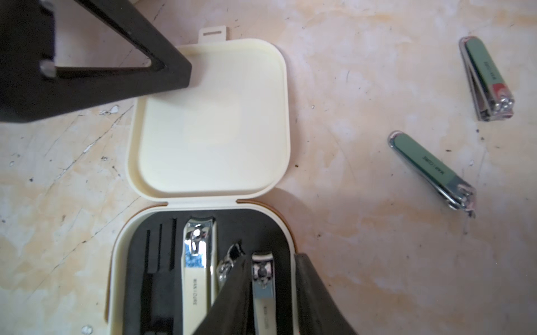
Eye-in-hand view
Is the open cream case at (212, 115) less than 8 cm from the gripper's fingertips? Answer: No.
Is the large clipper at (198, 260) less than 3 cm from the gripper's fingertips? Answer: No.
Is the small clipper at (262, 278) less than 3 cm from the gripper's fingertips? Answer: Yes.
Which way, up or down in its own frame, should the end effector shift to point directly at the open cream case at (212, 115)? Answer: Up.
